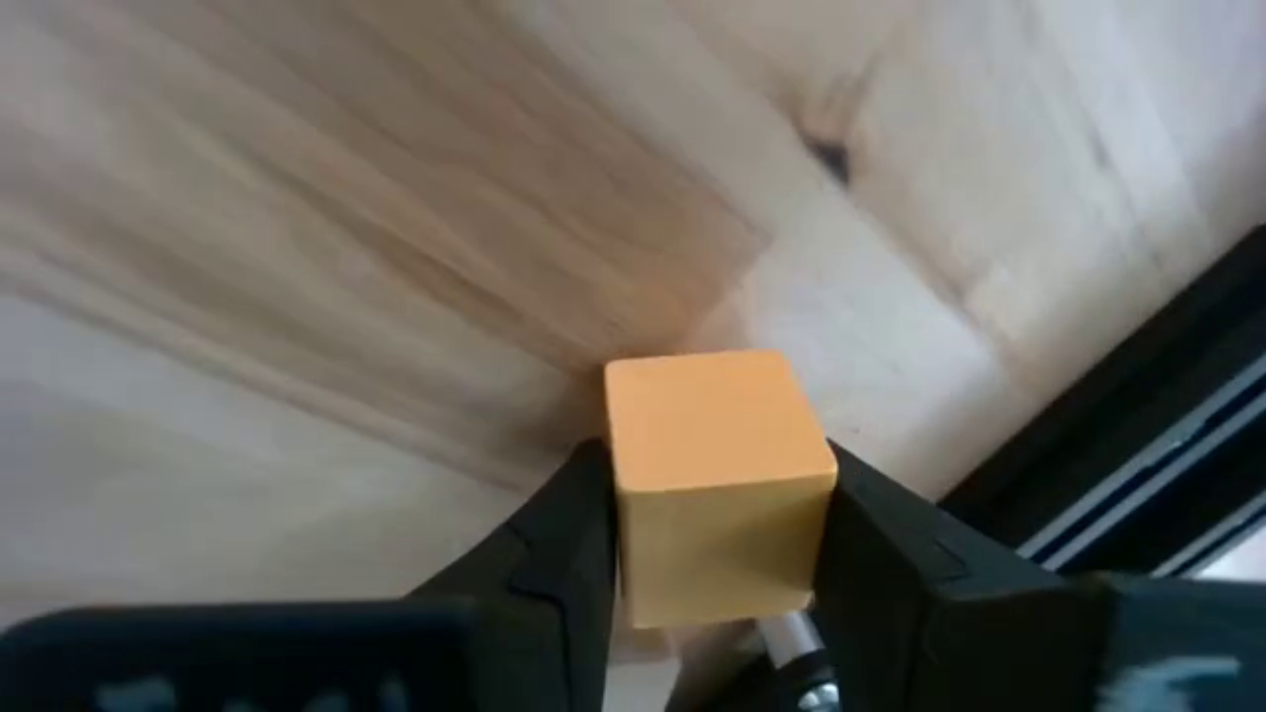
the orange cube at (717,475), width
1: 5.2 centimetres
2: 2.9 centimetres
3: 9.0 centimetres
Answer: 2
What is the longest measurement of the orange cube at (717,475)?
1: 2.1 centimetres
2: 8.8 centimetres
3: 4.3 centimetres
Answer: 3
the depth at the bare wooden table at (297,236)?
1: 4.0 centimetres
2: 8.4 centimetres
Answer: 2
